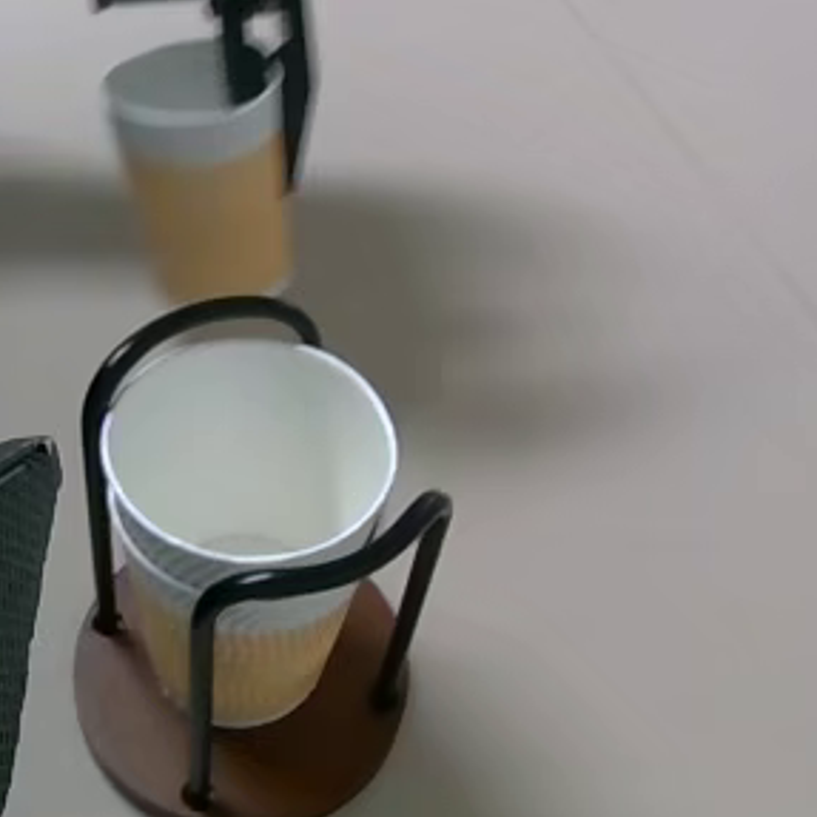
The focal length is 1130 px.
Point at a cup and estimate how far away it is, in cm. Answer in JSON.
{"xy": [209, 157], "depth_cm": 38.8}
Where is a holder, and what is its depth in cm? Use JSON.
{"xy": [266, 781], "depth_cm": 32.3}
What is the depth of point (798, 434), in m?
0.443
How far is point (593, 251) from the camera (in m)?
0.505
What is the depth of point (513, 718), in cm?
35.0
